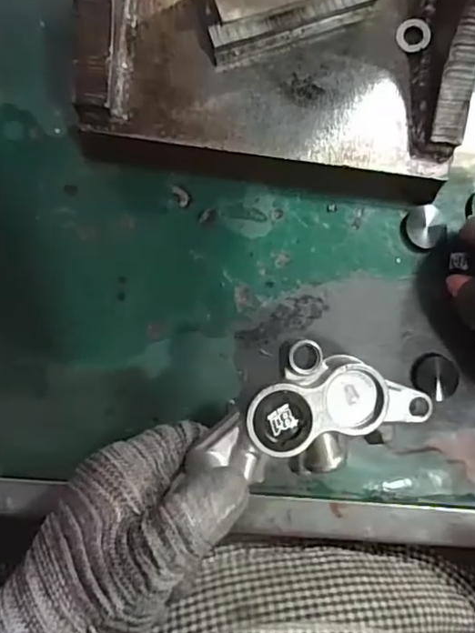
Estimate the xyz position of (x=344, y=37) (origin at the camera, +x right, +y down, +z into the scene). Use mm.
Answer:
(56, -147, 290)

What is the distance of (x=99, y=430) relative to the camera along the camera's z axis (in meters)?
0.296

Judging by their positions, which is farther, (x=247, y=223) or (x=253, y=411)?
(x=247, y=223)

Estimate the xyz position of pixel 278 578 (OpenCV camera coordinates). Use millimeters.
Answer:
(22, 138, 306)

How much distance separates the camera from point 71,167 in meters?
0.301

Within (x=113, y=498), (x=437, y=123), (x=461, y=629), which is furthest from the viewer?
(x=461, y=629)

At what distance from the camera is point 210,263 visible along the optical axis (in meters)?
0.308

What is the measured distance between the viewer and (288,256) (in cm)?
31.1

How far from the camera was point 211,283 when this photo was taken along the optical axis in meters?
0.308

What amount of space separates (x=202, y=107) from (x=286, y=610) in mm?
258

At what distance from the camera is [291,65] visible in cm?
28.8

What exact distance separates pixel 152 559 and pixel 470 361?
0.673 ft

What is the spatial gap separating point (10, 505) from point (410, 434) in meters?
0.213

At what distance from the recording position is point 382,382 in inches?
9.66

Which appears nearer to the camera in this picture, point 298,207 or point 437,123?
point 437,123

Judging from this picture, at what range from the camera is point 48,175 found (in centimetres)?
30.0

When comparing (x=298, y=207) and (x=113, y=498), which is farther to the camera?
(x=298, y=207)

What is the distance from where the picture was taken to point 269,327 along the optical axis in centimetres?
30.8

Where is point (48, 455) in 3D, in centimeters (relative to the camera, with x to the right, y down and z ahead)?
(-9.5, 6.9, 29.3)

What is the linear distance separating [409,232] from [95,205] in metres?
0.173

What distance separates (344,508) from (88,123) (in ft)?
0.783

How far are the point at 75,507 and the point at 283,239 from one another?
16.8 centimetres

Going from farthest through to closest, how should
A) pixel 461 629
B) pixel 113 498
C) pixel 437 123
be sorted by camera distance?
pixel 461 629
pixel 437 123
pixel 113 498
